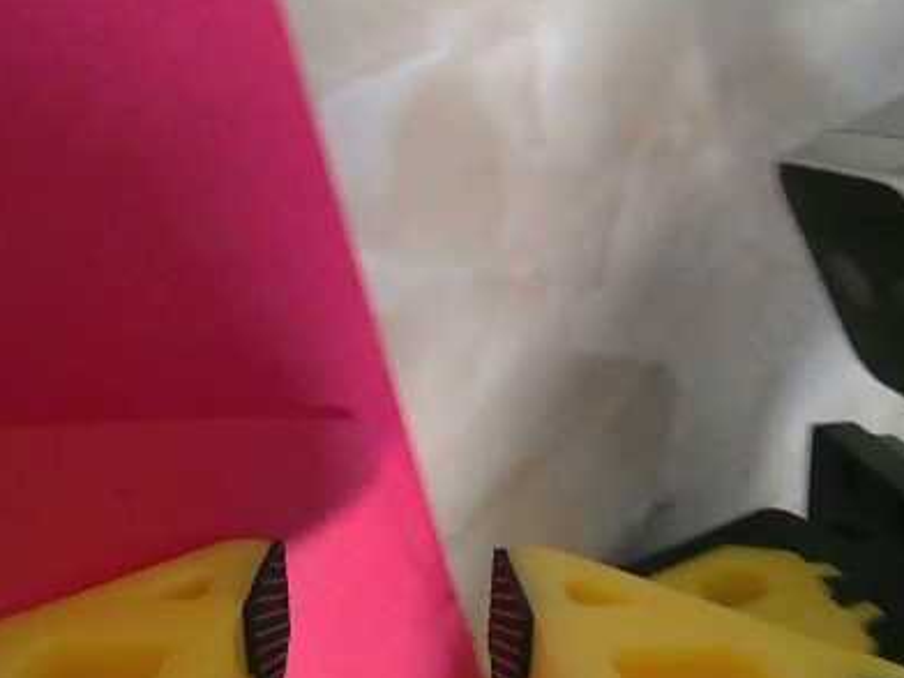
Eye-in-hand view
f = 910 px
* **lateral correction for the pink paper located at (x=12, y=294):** left
